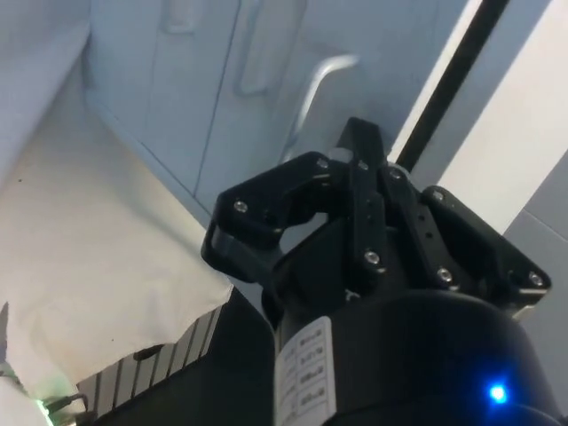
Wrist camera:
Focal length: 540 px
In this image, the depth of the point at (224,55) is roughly 35.5 cm.
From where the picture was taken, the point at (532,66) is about 23.9 cm away.
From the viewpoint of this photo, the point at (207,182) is 42.0 cm away.
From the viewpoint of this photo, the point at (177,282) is 86.7 cm away.
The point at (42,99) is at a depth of 46.6 cm.
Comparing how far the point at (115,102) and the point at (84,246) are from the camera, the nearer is the point at (115,102).
